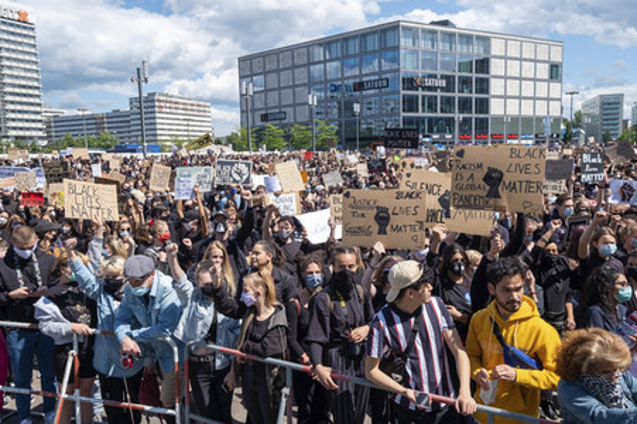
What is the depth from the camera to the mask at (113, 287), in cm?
338.0
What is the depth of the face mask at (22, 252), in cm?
375.0
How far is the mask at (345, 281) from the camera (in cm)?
287.0
